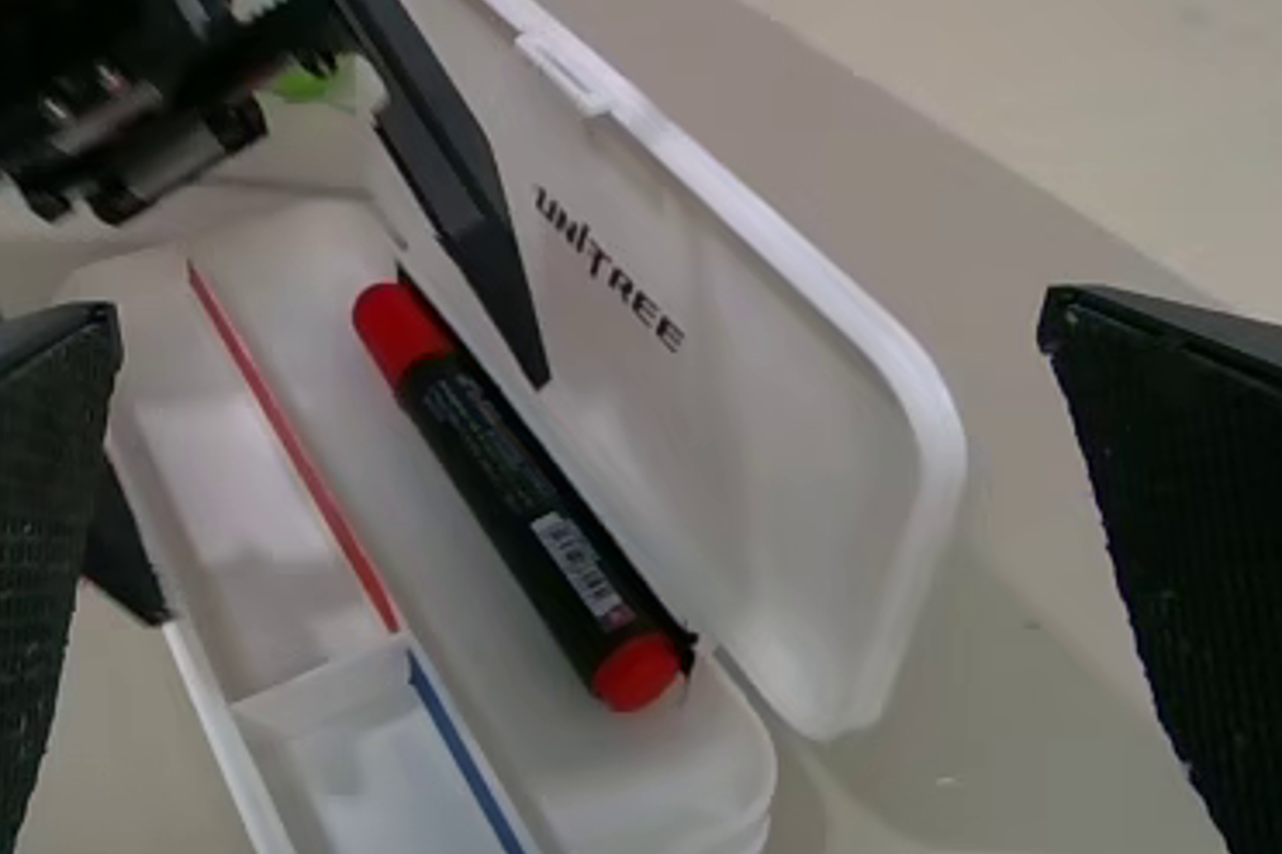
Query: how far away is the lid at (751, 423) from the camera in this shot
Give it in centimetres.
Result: roughly 23.0 cm
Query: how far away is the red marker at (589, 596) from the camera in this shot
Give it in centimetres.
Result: roughly 24.9 cm
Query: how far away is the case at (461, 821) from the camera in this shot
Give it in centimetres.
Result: roughly 23.7 cm
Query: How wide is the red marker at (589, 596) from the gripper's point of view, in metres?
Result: roughly 0.019 m
